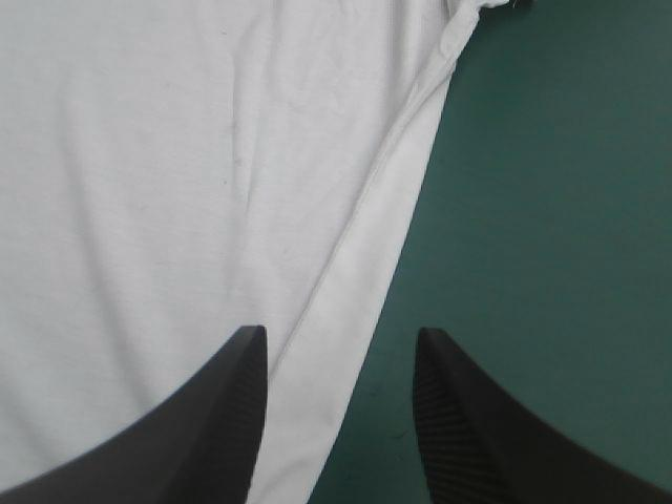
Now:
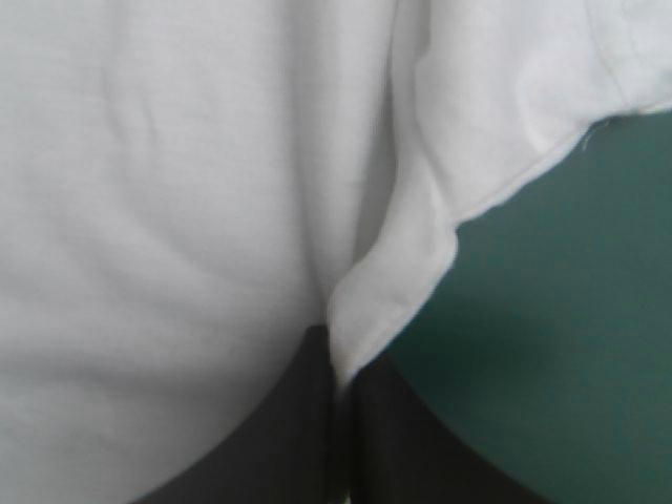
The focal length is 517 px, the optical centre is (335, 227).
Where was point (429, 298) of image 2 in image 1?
[463, 55]
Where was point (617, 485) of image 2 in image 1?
[547, 120]
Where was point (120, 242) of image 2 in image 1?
[348, 34]
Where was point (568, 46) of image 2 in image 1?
out of view
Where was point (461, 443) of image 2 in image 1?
on the gripper
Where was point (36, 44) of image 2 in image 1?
out of view
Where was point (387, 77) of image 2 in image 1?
out of view
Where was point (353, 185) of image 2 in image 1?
[432, 17]
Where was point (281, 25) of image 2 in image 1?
out of view
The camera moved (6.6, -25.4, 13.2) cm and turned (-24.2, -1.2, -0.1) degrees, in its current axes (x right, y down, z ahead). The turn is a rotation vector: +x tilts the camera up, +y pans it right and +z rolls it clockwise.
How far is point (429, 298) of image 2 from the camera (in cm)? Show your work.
In image 1: (463, 55)
Lens distortion: small
Corrected for the turn = (463, 55) rotated by (24.2, 1.2, 0.1) degrees = (514, -251)
Parallax in y = -251 − 298 = -549 px
Pixels from centre = -251 − 227 = -478 px
Depth = (focal length × move down − pixels from centre × move ahead) ÷ parallax = (517 × (-25.4) − (-478) × 13.2) ÷ (-549) = (-13131.8 − (-6309.6)) ÷ (-549) = -6822.2 ÷ (-549) = 12.4 cm
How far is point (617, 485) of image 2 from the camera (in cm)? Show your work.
In image 1: (547, 120)
Lens distortion: small
Corrected for the turn = (547, 120) rotated by (24.2, 1.2, 0.1) degrees = (607, -149)
Parallax in y = -149 − 485 = -634 px
Pixels from centre = -149 − 227 = -376 px
Depth = (focal length × move down − pixels from centre × move ahead) ÷ parallax = (517 × (-25.4) − (-376) × 13.2) ÷ (-634) = (-13131.8 − (-4963.2)) ÷ (-634) = -8168.6 ÷ (-634) = 12.9 cm
